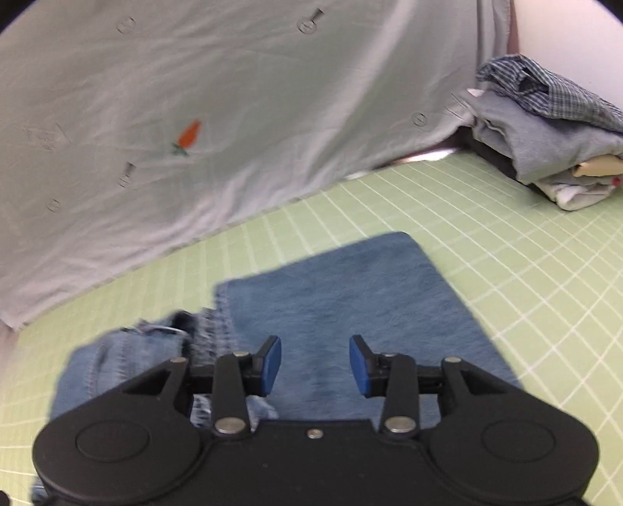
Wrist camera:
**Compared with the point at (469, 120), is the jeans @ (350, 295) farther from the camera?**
nope

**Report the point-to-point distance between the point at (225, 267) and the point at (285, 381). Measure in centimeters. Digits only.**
23.0

